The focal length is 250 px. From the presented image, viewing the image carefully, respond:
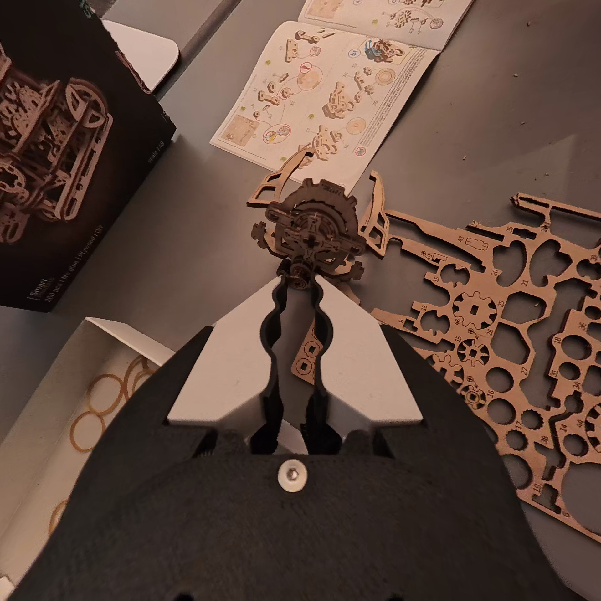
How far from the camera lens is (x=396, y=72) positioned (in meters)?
0.20

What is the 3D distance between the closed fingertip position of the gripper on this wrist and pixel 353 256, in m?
0.05

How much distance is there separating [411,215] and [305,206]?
92mm

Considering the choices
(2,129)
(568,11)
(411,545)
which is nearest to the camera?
(411,545)

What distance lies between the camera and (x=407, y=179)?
0.18m

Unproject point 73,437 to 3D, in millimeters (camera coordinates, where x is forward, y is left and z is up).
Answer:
(182, 164, -99)

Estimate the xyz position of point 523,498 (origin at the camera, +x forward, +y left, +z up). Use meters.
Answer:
(0.126, -0.111, -0.099)

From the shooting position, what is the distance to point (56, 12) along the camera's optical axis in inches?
5.66

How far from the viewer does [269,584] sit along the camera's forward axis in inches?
1.50

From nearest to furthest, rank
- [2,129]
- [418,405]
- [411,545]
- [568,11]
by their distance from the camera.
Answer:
1. [411,545]
2. [418,405]
3. [2,129]
4. [568,11]

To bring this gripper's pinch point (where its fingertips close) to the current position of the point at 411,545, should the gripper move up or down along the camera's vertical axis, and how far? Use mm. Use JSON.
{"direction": "down", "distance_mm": 55}

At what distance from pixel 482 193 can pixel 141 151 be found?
27.0cm

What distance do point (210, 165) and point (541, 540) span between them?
32.3cm

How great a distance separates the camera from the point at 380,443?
0.200ft

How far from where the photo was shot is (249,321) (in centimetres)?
9.8

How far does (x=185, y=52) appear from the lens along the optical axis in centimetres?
26.7

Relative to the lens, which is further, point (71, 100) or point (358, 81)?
point (358, 81)

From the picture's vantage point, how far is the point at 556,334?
14.0cm

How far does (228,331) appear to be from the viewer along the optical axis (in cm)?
9.3

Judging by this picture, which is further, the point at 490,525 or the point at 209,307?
the point at 209,307

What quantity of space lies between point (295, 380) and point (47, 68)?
0.24 metres

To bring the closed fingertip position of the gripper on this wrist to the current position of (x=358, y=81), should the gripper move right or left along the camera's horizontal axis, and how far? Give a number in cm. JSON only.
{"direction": "right", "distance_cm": 4.8}

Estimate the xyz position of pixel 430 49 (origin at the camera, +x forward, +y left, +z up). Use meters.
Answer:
(0.207, -0.107, 0.206)

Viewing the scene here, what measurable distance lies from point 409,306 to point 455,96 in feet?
0.56

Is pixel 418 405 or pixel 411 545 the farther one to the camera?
pixel 418 405

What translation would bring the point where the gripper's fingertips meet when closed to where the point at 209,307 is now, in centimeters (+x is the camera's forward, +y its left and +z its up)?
(3.6, 6.8, -2.0)

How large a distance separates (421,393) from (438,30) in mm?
290
